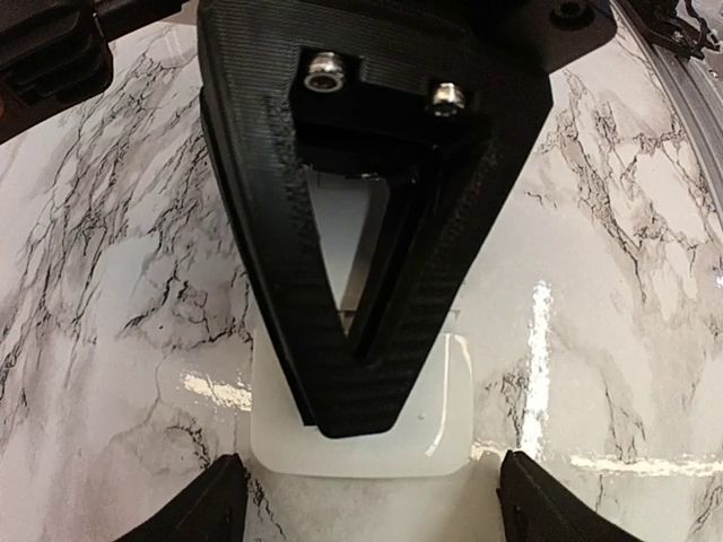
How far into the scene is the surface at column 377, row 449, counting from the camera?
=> 9.5 cm
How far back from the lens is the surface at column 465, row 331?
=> 11.6 cm
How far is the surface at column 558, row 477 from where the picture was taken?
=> 9.5 cm
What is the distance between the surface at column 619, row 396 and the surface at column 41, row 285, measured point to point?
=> 23.1 cm
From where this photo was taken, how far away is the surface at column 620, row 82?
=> 18.5 cm
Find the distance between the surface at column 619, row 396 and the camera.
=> 10.5 cm
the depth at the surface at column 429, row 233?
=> 7.0 cm
